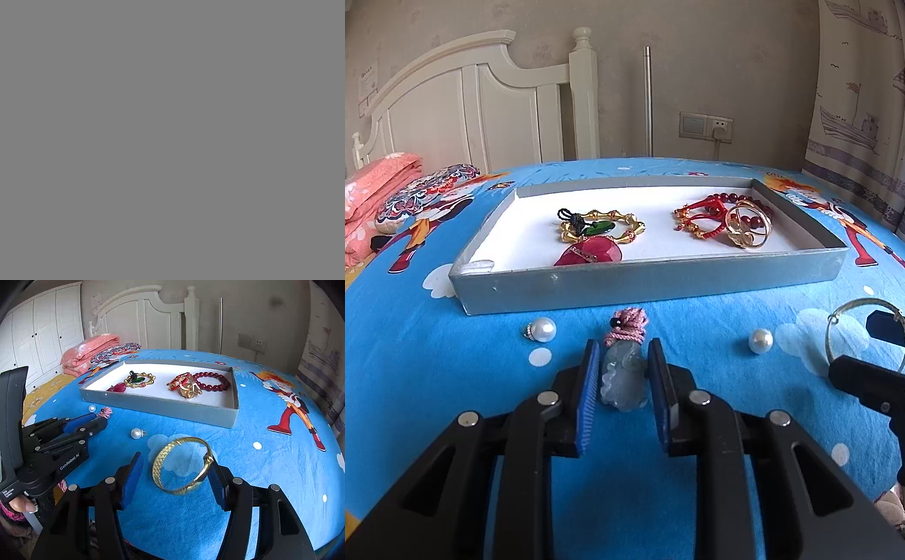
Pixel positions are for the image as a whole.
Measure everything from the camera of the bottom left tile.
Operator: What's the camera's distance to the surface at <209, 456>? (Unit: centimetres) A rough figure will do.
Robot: That's 11 centimetres.
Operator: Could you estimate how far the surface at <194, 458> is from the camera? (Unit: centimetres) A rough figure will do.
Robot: The surface at <194, 458> sits about 14 centimetres away.
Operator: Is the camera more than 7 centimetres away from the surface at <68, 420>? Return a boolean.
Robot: True
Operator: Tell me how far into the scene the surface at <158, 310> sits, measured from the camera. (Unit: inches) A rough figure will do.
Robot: Looks like 28 inches.
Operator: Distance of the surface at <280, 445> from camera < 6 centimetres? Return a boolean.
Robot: False
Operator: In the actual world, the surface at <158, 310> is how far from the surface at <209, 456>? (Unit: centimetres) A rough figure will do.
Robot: Just about 104 centimetres.
